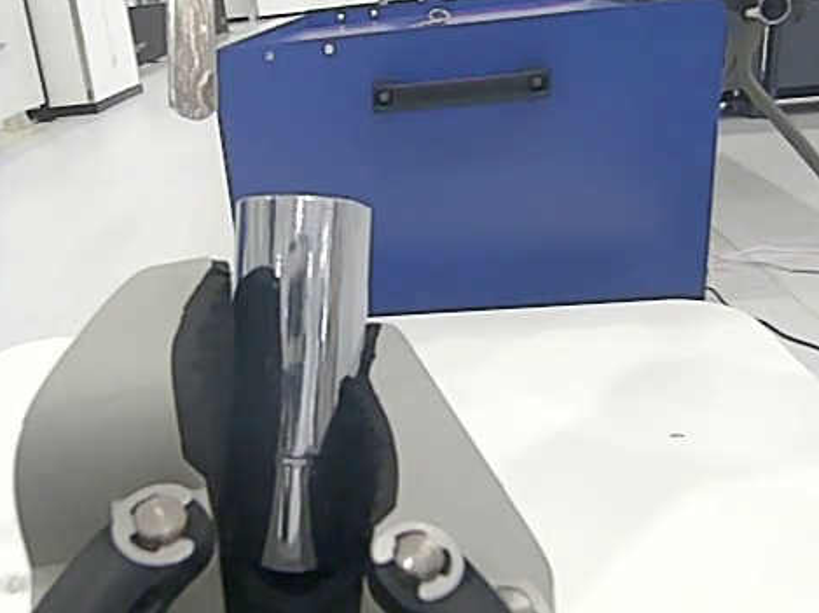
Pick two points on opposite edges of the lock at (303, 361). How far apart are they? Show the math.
Real size ≈ 4.9 cm
Opposite edges: (303, 194), (303, 568)
Size in pixels = 568 - 194 = 374 px
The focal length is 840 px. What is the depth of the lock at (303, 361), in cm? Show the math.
Distance from the camera = focal length * real size / size in pixels = 840 * 4.9 / 374 = 11.0 cm
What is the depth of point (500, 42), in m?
0.661
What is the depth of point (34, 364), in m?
0.670
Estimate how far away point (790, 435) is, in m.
0.452
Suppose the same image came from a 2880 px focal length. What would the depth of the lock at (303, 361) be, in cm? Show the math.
Distance from the camera = focal length * real size / size in pixels = 2880 * 4.9 / 374 = 37.7 cm
